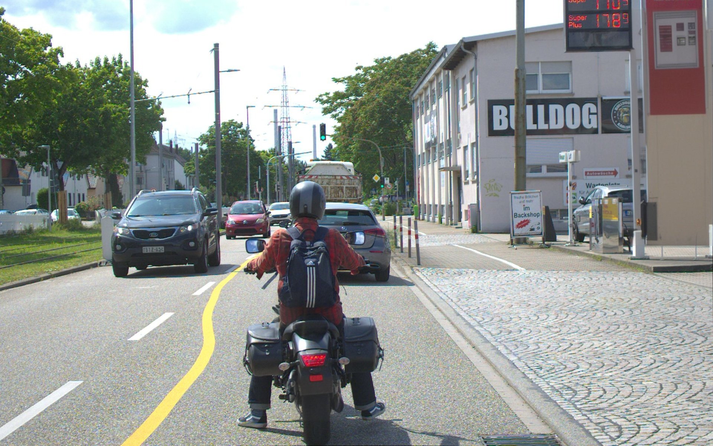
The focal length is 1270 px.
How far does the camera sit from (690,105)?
991 inches

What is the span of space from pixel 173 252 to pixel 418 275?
195 inches

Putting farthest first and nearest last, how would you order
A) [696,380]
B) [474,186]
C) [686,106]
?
[474,186]
[686,106]
[696,380]

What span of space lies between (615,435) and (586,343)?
4892 mm

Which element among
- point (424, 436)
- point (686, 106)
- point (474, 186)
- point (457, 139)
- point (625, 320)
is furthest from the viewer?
point (457, 139)

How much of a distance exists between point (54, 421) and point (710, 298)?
1079cm

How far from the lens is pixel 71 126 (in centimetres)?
7392

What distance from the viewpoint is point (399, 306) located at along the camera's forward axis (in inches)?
704

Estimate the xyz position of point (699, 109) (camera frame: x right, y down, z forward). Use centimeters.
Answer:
(683, -214, 2517)

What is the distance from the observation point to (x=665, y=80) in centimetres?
2516

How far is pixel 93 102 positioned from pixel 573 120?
111 feet

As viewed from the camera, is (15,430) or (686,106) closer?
(15,430)

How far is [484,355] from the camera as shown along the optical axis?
12.6 metres

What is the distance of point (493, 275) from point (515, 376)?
12.7 m

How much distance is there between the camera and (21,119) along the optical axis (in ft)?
195

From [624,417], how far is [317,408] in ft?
8.07

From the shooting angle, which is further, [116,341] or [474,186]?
[474,186]

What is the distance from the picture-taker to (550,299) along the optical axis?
709 inches

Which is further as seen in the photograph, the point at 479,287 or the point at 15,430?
the point at 479,287

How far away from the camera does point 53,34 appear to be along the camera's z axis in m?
60.1

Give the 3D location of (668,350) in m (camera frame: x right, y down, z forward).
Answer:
(2.98, 1.24, 12.06)

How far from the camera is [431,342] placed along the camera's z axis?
1361 cm

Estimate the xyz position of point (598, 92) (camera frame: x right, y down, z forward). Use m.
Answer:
(9.45, -4.83, 49.19)
